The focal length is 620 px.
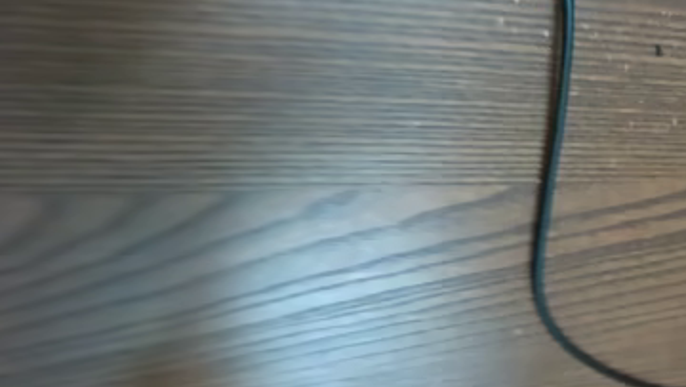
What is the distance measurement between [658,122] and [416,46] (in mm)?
118

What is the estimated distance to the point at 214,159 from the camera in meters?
0.246

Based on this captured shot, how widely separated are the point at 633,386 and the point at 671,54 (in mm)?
190

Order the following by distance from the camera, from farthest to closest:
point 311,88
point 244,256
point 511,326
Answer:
point 511,326 > point 244,256 > point 311,88

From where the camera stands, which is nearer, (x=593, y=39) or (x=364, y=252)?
(x=593, y=39)

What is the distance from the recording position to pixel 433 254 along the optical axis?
275 millimetres

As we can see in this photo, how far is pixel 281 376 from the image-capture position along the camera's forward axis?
0.293 metres

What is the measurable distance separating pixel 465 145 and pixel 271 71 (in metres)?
0.083

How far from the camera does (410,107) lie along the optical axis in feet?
0.809

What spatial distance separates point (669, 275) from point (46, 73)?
28.8cm

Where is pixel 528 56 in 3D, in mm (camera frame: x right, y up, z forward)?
(74, 55, 243)

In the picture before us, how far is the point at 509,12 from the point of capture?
23.5 cm

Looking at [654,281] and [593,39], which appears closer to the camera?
[593,39]

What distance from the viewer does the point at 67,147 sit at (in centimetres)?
23.9

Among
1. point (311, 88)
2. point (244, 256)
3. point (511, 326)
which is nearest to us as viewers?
point (311, 88)

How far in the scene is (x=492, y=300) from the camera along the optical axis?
29.1cm

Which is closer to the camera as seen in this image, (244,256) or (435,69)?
(435,69)

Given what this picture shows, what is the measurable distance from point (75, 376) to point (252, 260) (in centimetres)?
9.2

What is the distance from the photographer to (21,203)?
245 mm

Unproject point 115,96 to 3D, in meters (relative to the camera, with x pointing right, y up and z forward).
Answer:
(-0.078, 0.033, 0.233)

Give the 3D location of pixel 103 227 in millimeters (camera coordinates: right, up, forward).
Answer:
(-89, -14, 253)

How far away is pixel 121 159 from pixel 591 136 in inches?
7.46

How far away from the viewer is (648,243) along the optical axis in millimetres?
288
